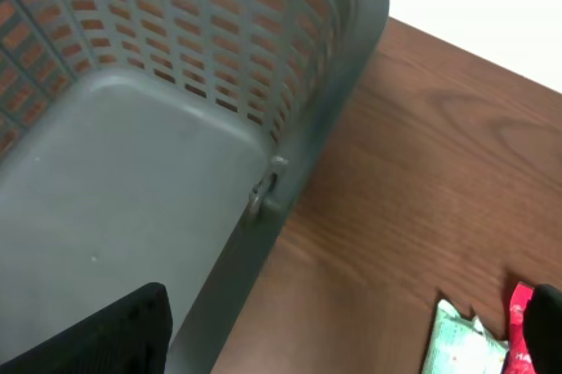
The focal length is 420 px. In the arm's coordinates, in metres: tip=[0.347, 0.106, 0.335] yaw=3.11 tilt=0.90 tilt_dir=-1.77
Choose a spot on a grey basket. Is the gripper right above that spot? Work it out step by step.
Grey basket: at (121, 120)
Going straight down, the gripper lands at: (267, 338)
Gap right in the picture ≈ -0.177 m
Gap up in the picture ≈ 0.215 m
Picture right, in the arm's axes = (cos(yaw), sin(yaw)) = (cos(3.11), sin(3.11)) = (-1.000, 0.032)
Picture up, in the arm's axes = (-sin(yaw), cos(yaw)) = (-0.032, -1.000)
Move = gap right × picture right + gap up × picture up = -0.177 × (-1.000, 0.032) + 0.215 × (-0.032, -1.000) = (0.170, -0.221) m
Goal = tip + move = (0.347, 0.106) + (0.170, -0.221) = (0.517, -0.115) m
Distance to move = √(0.170² + (-0.221)²) = 0.279 m
Lined up (within 0.02 m)? 0.279 ≥ 0.02, so no
